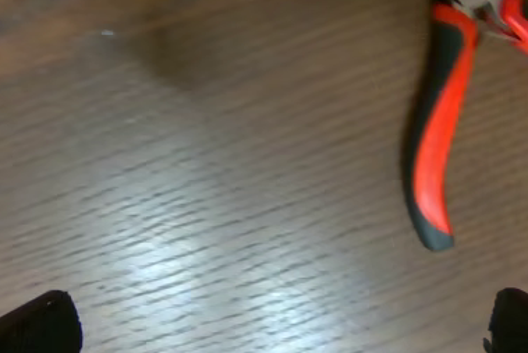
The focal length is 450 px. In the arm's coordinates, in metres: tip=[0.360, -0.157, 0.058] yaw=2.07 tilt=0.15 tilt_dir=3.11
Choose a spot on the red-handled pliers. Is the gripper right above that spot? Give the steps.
Red-handled pliers: at (489, 0)
Where the gripper would land: (261, 202)
Error right in the image ≈ 0.067 m
Error up in the image ≈ 0.067 m
Image right, in the arm's axes = (cos(yaw), sin(yaw)) = (cos(2.07), sin(2.07)) = (-0.479, 0.878)
Image up, in the arm's axes = (-sin(yaw), cos(yaw)) = (-0.878, -0.479)
Move = error right × image right + error up × image up = 0.067 × (-0.479, 0.878) + 0.067 × (-0.878, -0.479) = (-0.091, 0.027) m
Goal = tip + move = (0.360, -0.157) + (-0.091, 0.027) = (0.269, -0.130) m
Distance to move = √((-0.091)² + 0.027²) = 0.095 m
Lined up (within 0.02 m)? 0.095 ≥ 0.02, so no
